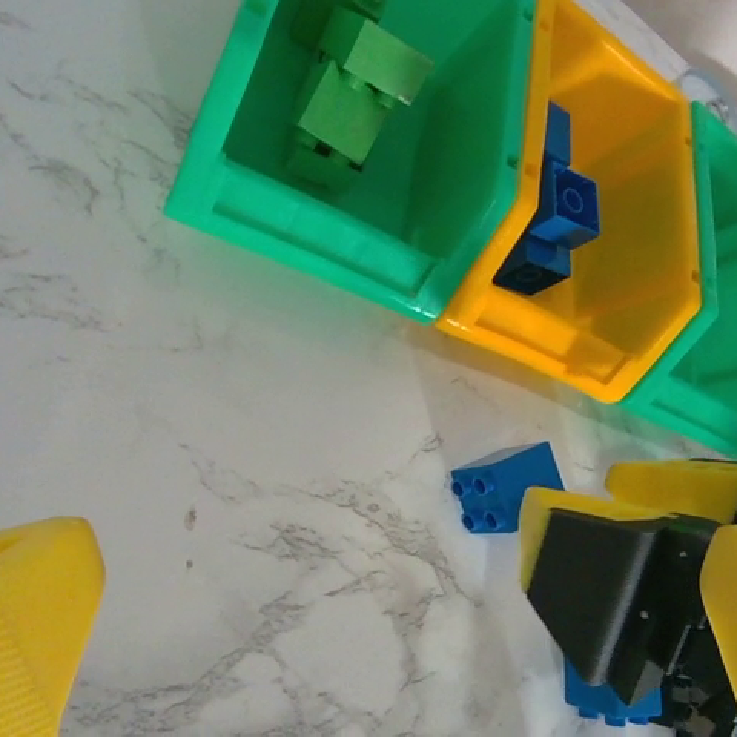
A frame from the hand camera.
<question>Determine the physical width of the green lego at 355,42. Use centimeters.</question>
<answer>2.0 centimeters</answer>
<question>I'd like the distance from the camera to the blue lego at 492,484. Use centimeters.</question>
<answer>26.7 centimeters</answer>
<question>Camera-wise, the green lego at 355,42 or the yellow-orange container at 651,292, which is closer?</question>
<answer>The green lego</answer>
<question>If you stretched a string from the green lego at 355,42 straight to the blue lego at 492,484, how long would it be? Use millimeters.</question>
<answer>188 millimeters</answer>
